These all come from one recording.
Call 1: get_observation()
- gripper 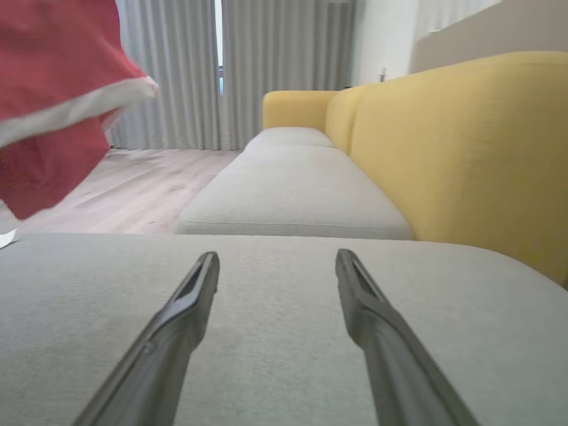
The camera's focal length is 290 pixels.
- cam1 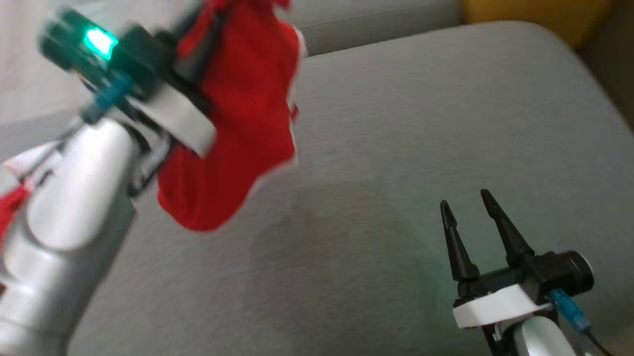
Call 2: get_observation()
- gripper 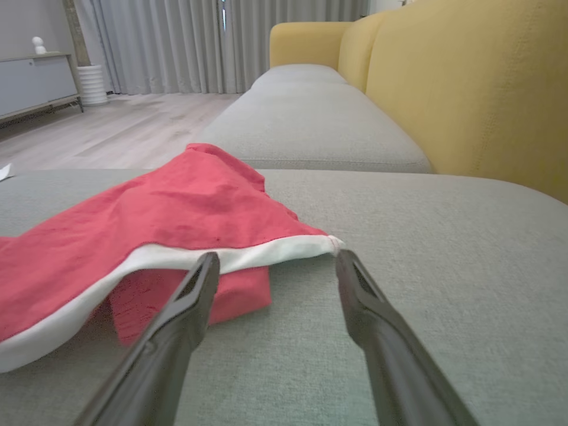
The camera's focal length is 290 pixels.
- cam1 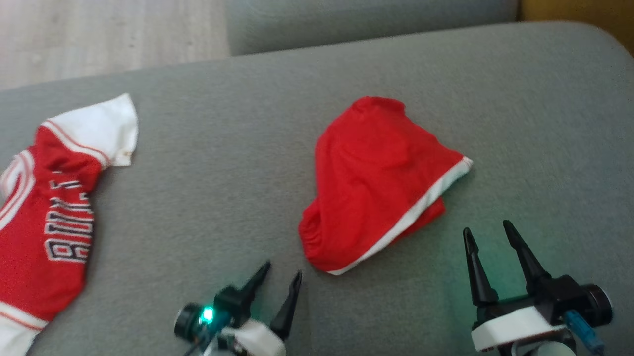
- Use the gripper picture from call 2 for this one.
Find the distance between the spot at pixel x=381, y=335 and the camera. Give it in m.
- Depth: 0.07 metres.
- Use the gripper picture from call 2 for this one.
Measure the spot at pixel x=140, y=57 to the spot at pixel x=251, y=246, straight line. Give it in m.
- Looks like 4.05 metres.
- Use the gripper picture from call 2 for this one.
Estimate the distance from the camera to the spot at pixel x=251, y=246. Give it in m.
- That's 0.20 metres.
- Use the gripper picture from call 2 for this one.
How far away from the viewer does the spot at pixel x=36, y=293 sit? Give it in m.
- Depth: 0.15 metres.
